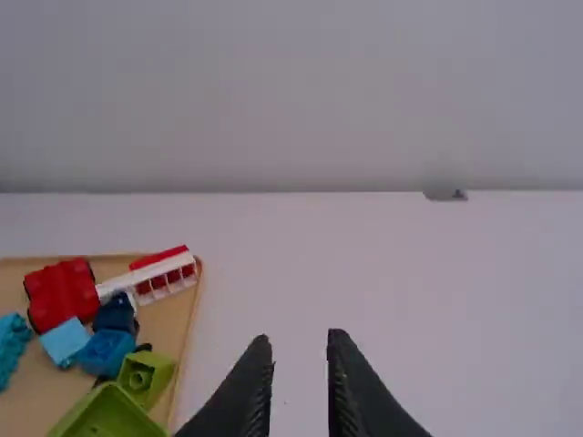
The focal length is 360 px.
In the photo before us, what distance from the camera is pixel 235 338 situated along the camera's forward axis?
347 mm

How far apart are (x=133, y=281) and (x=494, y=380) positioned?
1.141 feet

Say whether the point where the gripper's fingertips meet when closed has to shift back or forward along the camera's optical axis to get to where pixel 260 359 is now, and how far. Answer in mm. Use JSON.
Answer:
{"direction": "back", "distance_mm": 19}

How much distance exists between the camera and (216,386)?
12.01 inches

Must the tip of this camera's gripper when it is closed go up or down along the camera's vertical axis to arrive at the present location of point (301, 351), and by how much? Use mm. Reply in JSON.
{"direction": "down", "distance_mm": 88}

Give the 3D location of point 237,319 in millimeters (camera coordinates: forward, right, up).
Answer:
(365, -64, -100)

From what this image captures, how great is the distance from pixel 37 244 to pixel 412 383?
0.482 metres

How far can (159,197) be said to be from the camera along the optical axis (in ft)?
1.855

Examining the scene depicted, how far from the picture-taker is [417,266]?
433mm

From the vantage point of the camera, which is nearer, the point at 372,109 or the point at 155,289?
the point at 155,289

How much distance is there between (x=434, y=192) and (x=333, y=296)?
29.8cm

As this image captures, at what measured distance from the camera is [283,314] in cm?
37.1

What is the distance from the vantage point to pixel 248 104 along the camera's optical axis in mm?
527

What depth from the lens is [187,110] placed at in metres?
0.529

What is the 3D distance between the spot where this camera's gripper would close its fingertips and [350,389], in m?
0.032

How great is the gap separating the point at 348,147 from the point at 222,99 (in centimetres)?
20.7

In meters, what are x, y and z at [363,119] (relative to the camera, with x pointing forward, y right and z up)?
(0.545, 0.097, 0.157)

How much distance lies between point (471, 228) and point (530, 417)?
0.884 feet

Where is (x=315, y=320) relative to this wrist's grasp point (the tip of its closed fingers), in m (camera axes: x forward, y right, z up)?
(0.271, 0.016, -0.066)

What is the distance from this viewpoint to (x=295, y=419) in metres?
0.283

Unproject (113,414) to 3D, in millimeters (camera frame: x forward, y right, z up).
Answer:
(244, -129, -134)

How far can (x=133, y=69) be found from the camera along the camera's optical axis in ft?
1.620

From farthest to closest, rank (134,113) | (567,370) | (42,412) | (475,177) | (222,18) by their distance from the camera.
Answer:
(475,177) → (134,113) → (222,18) → (567,370) → (42,412)

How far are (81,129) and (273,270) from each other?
379 millimetres

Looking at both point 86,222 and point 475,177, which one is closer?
point 86,222

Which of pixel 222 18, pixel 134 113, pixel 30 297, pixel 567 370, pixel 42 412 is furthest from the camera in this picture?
pixel 134 113

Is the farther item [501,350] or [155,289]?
[155,289]
